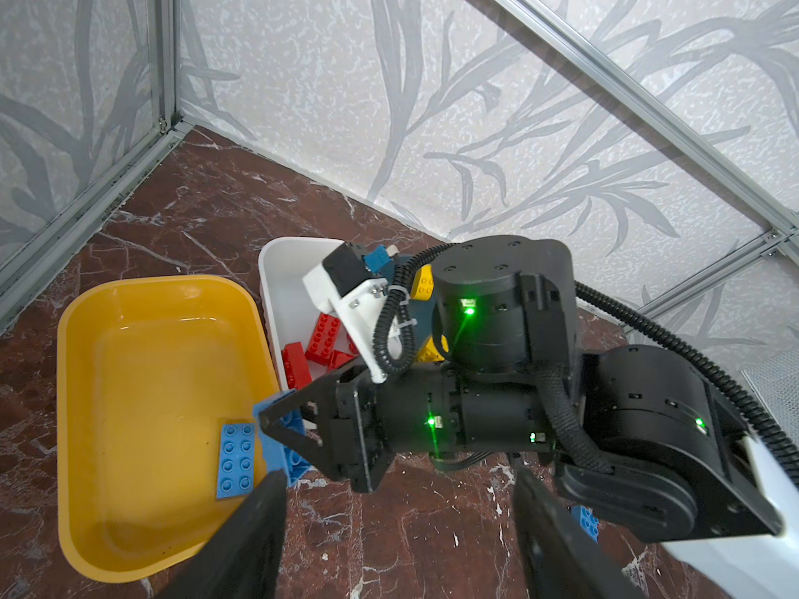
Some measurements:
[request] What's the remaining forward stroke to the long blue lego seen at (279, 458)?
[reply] 12.2 centimetres
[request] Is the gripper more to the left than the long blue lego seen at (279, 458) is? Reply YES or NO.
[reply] NO
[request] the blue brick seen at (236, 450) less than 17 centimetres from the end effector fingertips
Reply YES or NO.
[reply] NO
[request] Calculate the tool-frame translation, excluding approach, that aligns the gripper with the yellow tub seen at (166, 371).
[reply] 25.0 centimetres left, 14.2 centimetres down
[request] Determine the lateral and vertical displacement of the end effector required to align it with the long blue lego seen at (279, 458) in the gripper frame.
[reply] 9.1 centimetres left, 13.4 centimetres down
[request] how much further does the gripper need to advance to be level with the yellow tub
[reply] 23.5 centimetres
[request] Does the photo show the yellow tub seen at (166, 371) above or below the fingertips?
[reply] above
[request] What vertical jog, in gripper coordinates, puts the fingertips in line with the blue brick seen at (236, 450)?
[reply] 19.4 centimetres down
